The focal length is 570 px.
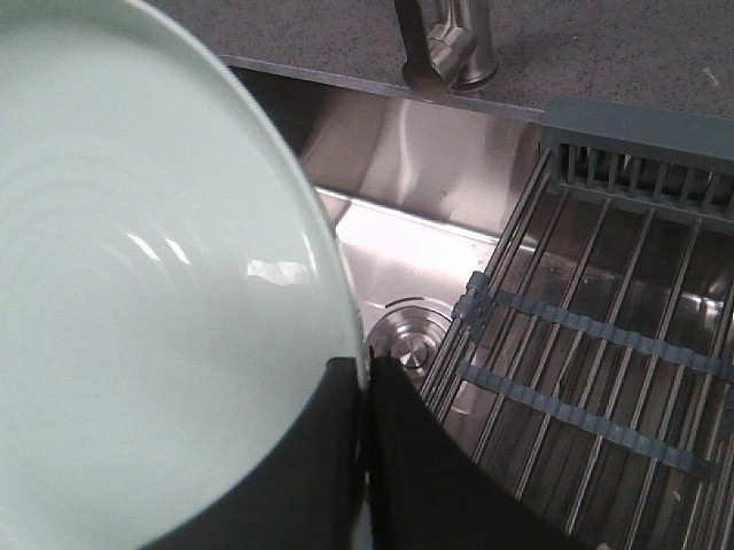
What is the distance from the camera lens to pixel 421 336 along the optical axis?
2.033 ft

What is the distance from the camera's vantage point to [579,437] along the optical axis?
0.447m

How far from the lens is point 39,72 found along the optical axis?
0.150 metres

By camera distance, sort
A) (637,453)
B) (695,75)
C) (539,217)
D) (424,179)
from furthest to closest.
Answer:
1. (424,179)
2. (539,217)
3. (695,75)
4. (637,453)

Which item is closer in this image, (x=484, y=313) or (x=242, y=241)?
(x=242, y=241)

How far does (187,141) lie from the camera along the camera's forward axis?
0.474ft

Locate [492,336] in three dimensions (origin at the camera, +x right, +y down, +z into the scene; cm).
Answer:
(10.2, 6.4, 45.9)

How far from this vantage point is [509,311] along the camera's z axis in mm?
460

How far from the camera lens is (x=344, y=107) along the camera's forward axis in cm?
59.6

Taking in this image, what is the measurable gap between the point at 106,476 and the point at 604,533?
44.9 centimetres

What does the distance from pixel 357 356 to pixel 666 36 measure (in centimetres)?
46.5

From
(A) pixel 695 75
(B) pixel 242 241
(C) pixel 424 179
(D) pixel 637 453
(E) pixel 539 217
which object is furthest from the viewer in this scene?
(C) pixel 424 179

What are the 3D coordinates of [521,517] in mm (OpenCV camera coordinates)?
(18, 30, 66)

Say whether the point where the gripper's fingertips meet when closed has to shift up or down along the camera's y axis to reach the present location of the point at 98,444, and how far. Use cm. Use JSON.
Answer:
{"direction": "down", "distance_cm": 2.0}

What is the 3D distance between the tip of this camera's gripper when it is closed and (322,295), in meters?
0.026

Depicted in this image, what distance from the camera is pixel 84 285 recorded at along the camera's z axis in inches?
6.00

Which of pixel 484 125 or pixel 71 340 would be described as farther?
pixel 484 125

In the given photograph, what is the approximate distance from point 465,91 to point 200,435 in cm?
42.9

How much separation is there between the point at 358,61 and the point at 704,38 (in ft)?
0.996

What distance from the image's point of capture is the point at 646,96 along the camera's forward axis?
440mm

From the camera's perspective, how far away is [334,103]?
23.64 inches

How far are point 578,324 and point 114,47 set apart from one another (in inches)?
15.39

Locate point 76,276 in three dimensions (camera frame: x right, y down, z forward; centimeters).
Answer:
(-7.7, 0.5, 15.3)

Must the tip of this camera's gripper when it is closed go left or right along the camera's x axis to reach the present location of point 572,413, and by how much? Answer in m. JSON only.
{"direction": "right", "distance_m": 0.147}

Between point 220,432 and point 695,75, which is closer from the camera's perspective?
point 220,432

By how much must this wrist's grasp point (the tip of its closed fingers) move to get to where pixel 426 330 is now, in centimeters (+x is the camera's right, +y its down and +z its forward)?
(6.6, 5.0, 50.1)

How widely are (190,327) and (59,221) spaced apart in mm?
47
